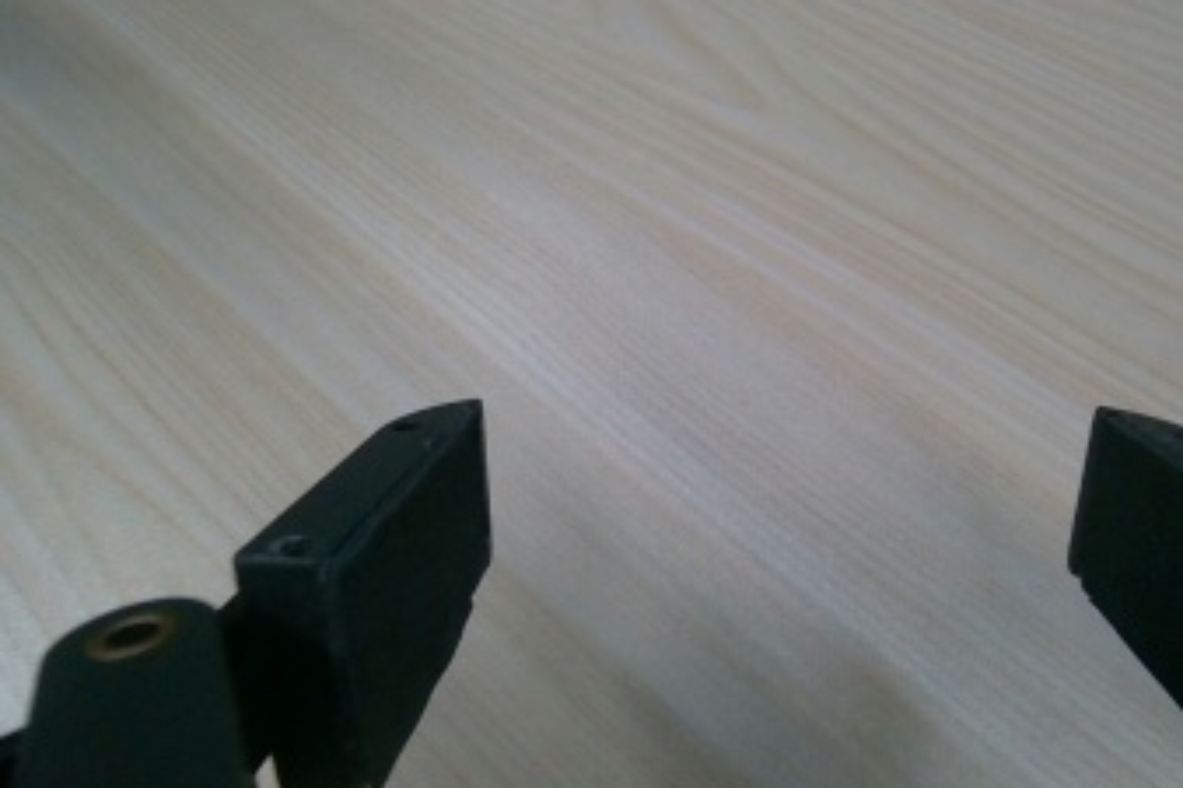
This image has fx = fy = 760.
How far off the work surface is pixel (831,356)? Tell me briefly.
It's 0.0 cm up.
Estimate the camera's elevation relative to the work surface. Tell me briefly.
It's 13.4 cm up.
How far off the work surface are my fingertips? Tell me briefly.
The drop is 3.6 cm.
